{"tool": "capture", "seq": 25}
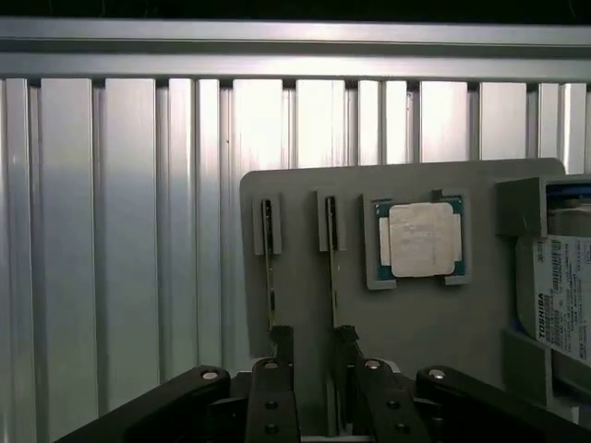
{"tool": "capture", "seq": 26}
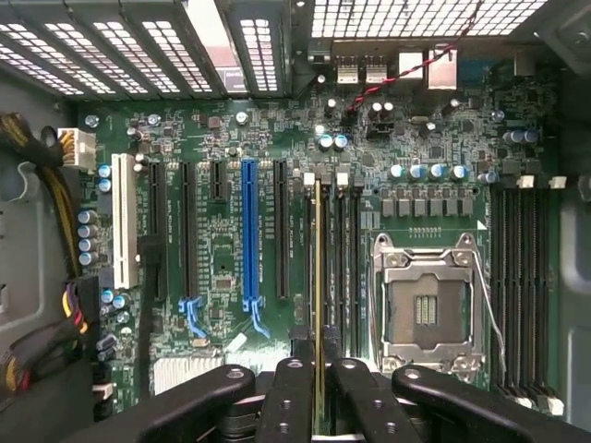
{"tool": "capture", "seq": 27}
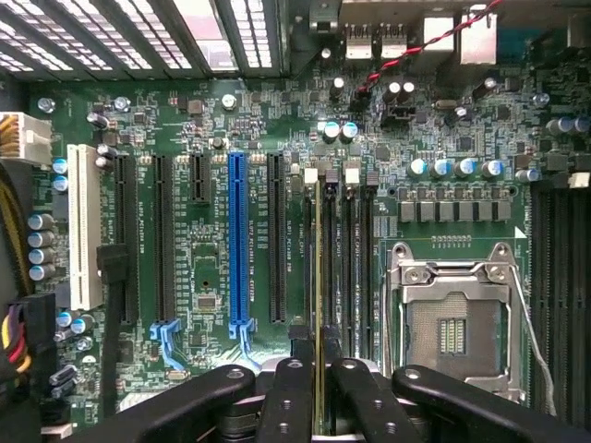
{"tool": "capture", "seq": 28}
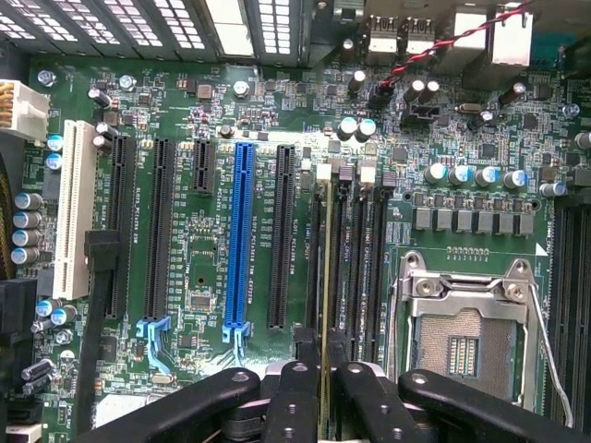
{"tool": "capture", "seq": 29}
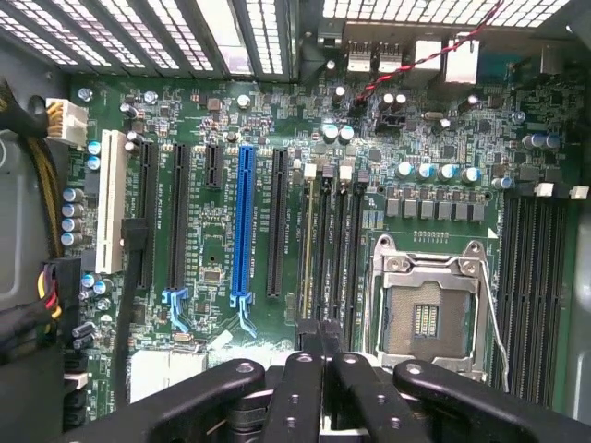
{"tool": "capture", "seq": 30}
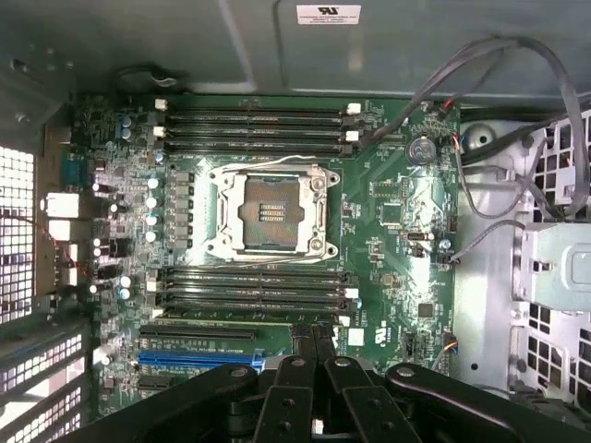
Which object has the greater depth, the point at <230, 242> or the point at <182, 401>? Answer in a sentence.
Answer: The point at <230, 242> is the farther one.
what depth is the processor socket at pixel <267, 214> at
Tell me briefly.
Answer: Somewhere near 0.284 m.
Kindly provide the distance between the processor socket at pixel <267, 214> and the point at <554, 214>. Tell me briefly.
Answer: Estimated: 0.211 m.
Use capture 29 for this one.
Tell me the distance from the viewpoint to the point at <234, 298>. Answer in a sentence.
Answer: The point at <234, 298> sits about 0.218 m away.
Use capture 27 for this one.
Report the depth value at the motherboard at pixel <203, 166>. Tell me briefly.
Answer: Roughly 0.193 m.
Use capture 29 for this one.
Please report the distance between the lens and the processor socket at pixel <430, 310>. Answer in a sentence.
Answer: The camera is 0.227 m from the processor socket at pixel <430, 310>.
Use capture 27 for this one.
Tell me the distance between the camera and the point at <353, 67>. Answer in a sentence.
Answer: It's roughly 0.195 m from the lens.
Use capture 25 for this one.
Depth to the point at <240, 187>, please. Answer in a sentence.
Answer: That's 0.225 m.
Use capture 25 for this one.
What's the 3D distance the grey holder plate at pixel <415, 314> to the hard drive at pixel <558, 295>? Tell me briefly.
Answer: Approximately 0.076 m.
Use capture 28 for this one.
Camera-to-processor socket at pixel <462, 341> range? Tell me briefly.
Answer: Estimated at 0.185 m.
